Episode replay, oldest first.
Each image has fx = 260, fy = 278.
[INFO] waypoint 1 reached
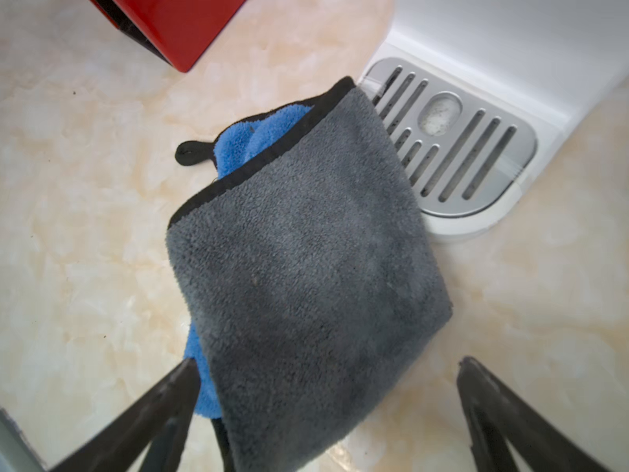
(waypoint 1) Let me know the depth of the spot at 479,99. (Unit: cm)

14.3 centimeters

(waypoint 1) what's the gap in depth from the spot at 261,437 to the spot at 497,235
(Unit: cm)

4.5 centimeters

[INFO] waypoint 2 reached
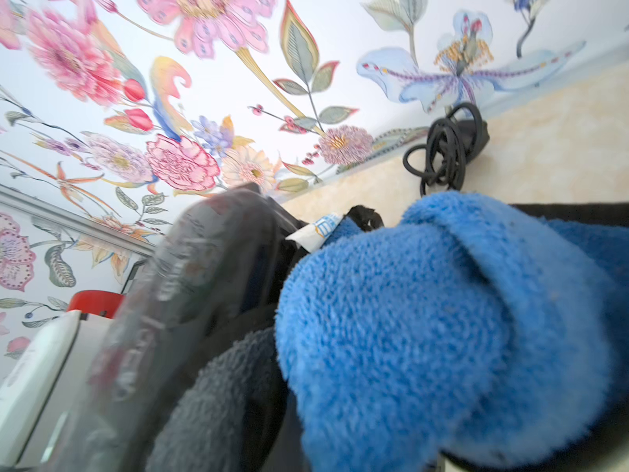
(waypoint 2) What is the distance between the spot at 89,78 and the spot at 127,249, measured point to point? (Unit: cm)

55.1 centimeters

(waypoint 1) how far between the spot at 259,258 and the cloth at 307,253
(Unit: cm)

2.3 centimeters

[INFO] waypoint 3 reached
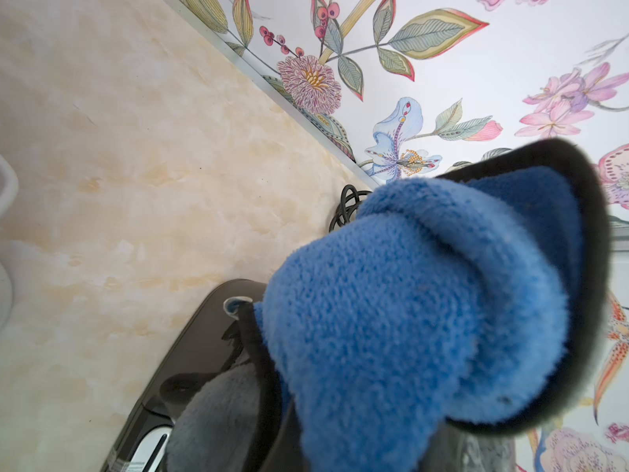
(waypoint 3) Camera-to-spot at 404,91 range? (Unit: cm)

30.6 centimeters

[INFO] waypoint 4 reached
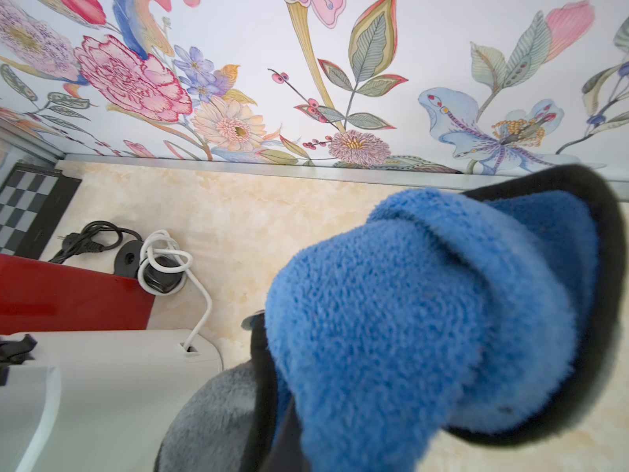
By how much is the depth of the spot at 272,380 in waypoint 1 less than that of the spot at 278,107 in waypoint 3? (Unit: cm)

23.4 centimeters

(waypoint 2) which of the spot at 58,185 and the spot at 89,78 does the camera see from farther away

the spot at 58,185

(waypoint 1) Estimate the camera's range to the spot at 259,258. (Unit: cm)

12.5 centimeters

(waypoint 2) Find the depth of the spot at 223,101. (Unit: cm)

37.8 centimeters

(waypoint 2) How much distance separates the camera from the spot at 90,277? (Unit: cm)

74.2 centimeters

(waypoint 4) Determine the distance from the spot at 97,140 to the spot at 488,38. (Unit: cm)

66.2 centimeters

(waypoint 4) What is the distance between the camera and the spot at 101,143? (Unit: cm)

55.2 centimeters

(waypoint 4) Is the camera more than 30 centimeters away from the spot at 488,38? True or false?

false

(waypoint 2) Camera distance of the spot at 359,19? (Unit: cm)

27.3 centimeters

